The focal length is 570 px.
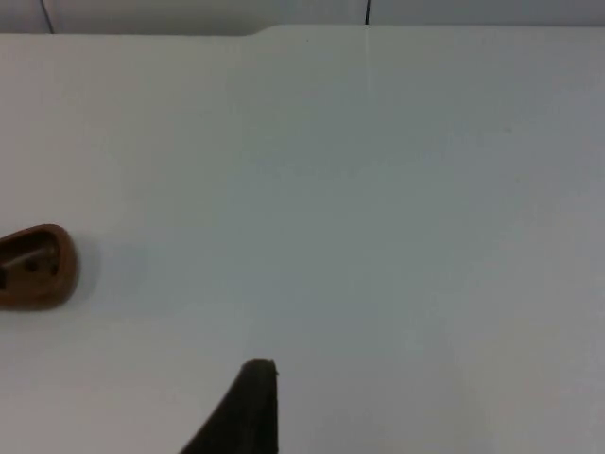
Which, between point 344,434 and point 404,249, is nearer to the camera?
point 344,434

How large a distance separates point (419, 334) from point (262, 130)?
27.3 cm

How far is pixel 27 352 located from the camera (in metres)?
0.429

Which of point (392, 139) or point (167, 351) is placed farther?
point (392, 139)

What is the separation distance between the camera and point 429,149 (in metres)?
0.576

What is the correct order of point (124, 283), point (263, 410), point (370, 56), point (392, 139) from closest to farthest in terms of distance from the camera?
1. point (263, 410)
2. point (124, 283)
3. point (392, 139)
4. point (370, 56)

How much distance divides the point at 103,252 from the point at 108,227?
1.07 inches

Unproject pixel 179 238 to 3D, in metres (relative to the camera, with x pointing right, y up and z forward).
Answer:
(-0.106, 0.004, 0.499)

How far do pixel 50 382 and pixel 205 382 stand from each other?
110 millimetres

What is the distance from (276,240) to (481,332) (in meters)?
0.183

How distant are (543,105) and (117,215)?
452 mm

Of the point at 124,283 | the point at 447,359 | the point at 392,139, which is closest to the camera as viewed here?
the point at 447,359

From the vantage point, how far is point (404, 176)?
0.551 meters

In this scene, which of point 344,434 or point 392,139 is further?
point 392,139

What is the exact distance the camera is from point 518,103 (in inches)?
24.56

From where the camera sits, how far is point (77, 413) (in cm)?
39.9

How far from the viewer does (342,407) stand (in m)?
0.402

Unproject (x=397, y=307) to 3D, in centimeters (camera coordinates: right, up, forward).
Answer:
(7.6, -5.1, 45.5)

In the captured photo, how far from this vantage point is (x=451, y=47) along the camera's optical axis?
27.28 inches

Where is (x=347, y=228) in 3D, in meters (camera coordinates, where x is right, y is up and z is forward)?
(0.041, 0.013, 0.508)

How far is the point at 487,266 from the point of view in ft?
1.580

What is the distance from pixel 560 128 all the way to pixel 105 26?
54.8 centimetres

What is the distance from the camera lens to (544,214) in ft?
1.708
